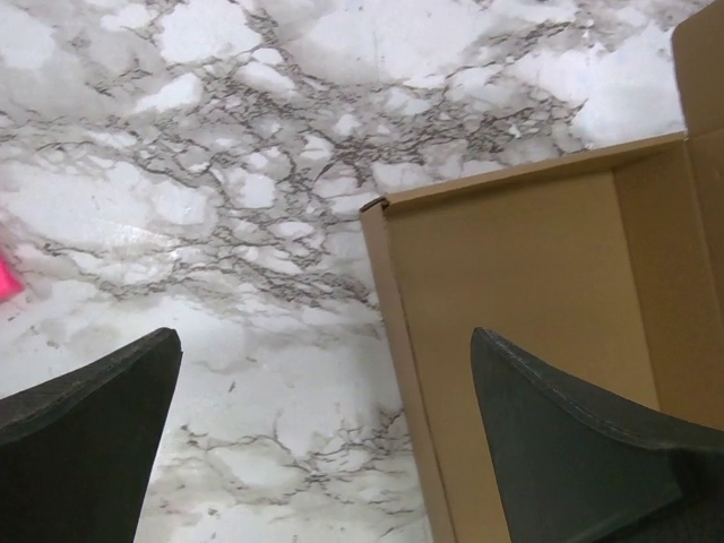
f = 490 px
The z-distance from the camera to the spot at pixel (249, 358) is 28.9 cm.
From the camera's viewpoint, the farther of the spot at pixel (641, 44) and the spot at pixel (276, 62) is the spot at pixel (641, 44).
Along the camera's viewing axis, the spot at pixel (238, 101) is 28.8 cm out.
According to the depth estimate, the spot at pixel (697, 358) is 29.6 cm from the camera.
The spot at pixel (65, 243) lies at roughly 26.8 cm from the camera.
